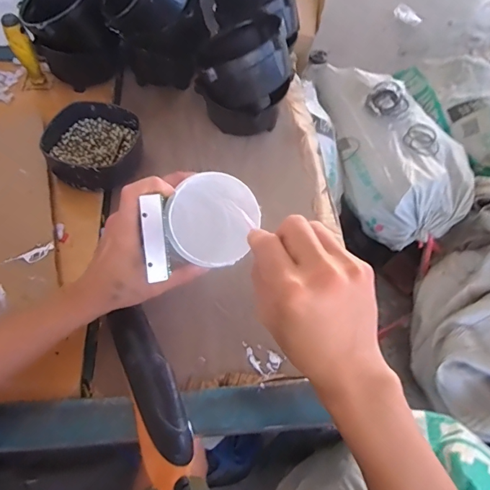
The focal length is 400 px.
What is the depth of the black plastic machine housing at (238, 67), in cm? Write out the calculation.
Edges: (252, 14), (252, 135)
Physical size ≈ 17.1 cm
Apparent size = 135 − 14 = 121 px
Depth = focal length × physical size ÷ apparent size = 400 × 17.1 ÷ 121 = 56.5 cm
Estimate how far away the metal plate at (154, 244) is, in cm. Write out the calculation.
Edges: (151, 194), (158, 282)
Physical size ≈ 8.1 cm
Apparent size = √((158 − 151)² + (282 − 194)²) = 88 px
Depth = focal length × physical size ÷ apparent size = 400 × 8.1 ÷ 88 = 36.8 cm
